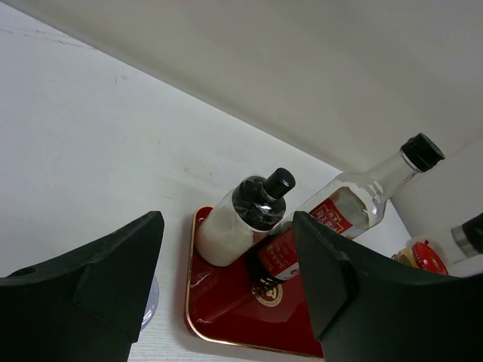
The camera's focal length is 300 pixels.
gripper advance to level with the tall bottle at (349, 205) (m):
0.09
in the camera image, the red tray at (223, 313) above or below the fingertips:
below
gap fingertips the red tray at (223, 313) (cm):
22
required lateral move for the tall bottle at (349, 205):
right
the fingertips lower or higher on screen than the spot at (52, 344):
higher
